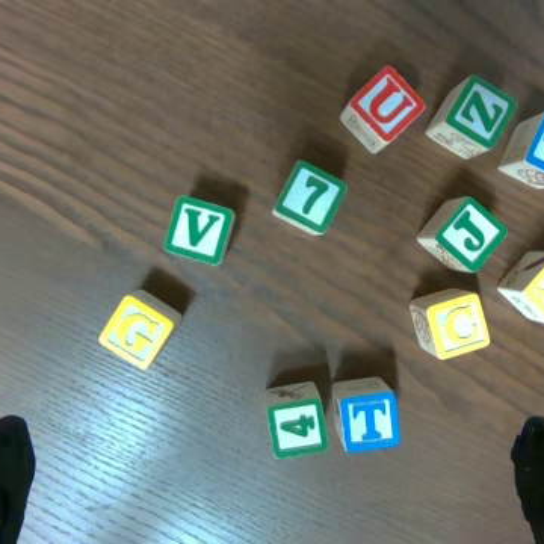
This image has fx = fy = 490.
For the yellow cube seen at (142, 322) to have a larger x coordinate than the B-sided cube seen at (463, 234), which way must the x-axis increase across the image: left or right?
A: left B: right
A
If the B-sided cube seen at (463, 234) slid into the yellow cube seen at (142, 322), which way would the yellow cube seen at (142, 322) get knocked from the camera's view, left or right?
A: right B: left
B
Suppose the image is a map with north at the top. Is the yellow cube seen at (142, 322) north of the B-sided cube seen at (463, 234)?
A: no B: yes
A
